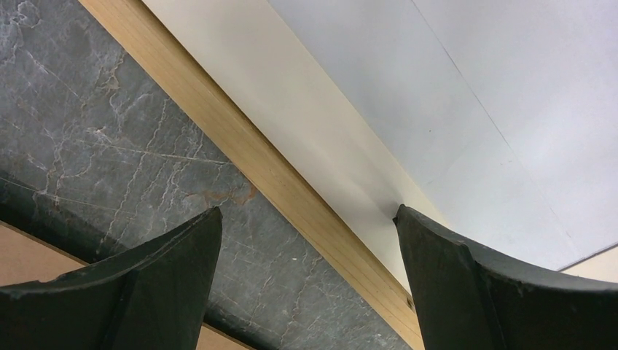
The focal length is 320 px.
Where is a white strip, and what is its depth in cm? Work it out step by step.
Pixel: (235, 34)
Edges: (274, 146), (337, 88)
Size in pixels = sqrt((337 - 274)^2 + (146 - 88)^2) = 86 px
Real size ≈ 3.7 cm
Depth = focal length * real size / size in pixels = 320 * 3.7 / 86 = 13.8 cm
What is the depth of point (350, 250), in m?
0.153
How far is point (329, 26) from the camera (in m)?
0.125
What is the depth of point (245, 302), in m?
0.191
